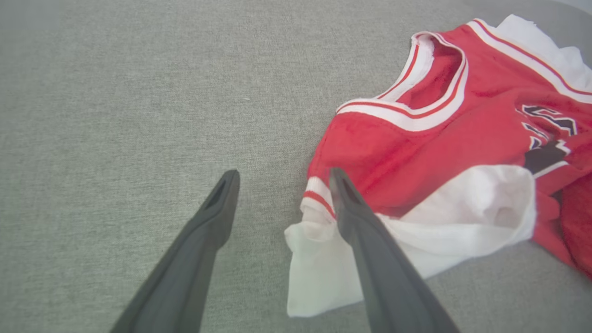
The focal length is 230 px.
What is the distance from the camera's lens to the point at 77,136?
0.160 meters

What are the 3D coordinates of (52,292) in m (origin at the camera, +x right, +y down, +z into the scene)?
(-0.143, 0.079, 0.123)

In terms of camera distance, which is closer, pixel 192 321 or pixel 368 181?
pixel 192 321

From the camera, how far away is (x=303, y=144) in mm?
173

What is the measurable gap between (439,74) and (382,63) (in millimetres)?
51

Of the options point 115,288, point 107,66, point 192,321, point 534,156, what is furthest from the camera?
point 107,66

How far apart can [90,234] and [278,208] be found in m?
0.118

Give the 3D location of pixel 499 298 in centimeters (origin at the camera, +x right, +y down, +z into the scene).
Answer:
(14.8, 10.0, 15.3)

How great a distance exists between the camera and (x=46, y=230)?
13.5 cm

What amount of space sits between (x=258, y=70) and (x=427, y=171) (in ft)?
0.511

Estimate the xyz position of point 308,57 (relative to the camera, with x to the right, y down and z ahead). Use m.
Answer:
(0.013, -0.097, 0.213)

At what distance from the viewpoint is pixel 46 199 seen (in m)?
0.141

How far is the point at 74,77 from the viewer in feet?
0.594

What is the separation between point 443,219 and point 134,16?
31.3 cm

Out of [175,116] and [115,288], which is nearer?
[115,288]

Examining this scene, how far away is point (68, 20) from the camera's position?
21.3 cm

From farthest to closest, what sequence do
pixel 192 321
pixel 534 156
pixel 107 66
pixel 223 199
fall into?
pixel 107 66, pixel 534 156, pixel 223 199, pixel 192 321

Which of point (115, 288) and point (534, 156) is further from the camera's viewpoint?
point (534, 156)

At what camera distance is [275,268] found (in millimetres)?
141

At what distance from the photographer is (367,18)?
25.3 cm

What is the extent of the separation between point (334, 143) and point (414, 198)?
6.1 centimetres

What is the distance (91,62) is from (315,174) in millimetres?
217

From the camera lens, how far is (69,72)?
18.3 cm
